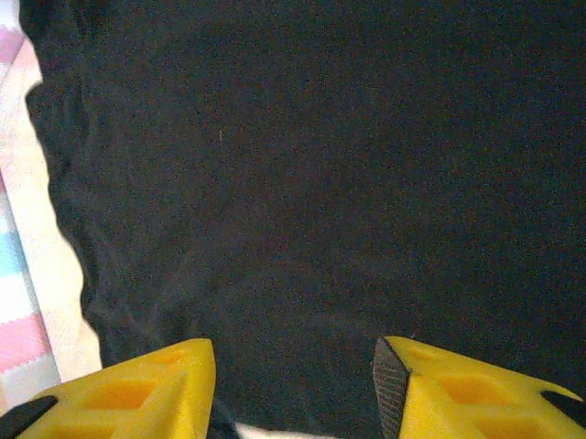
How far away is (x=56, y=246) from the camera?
58.7 cm

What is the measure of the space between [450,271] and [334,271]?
82mm

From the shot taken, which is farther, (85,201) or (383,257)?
(85,201)

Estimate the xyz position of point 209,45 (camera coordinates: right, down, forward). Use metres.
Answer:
(-0.068, -0.151, 0.307)

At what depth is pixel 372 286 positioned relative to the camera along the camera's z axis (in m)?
0.252

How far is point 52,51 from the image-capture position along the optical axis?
0.474 m

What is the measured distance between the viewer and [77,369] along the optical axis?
62.3 centimetres

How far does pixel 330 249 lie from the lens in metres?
0.268

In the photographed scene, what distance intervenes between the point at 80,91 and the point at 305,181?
354 mm

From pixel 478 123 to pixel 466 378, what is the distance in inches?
6.62

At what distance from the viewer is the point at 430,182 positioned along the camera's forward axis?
21.7 centimetres

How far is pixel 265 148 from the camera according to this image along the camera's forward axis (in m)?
0.289

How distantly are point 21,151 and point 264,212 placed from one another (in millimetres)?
552

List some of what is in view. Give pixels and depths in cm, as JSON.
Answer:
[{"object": "black fabric", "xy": [320, 183], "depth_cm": 26.4}]

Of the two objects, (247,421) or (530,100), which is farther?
(247,421)

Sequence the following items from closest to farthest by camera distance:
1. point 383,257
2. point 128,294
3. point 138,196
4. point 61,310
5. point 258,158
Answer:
1. point 383,257
2. point 258,158
3. point 138,196
4. point 128,294
5. point 61,310

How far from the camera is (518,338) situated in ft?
0.664

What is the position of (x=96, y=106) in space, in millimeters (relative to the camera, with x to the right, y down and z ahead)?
(-233, -139, 433)
